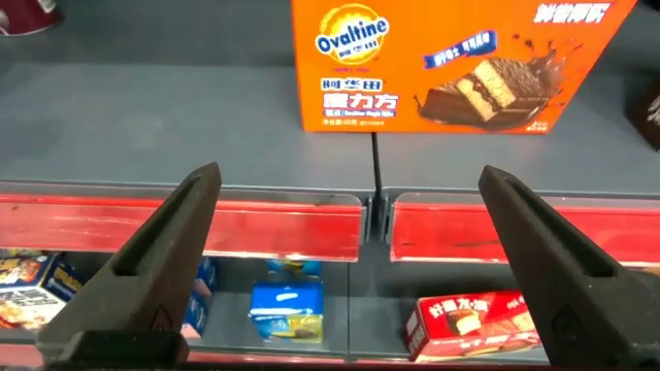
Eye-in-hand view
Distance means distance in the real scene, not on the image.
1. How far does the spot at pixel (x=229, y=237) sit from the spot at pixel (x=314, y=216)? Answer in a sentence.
A straight line from the spot at pixel (x=314, y=216) to the spot at pixel (x=229, y=237) would be 6.1 centimeters long.
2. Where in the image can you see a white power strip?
I don't see the white power strip anywhere in the frame.
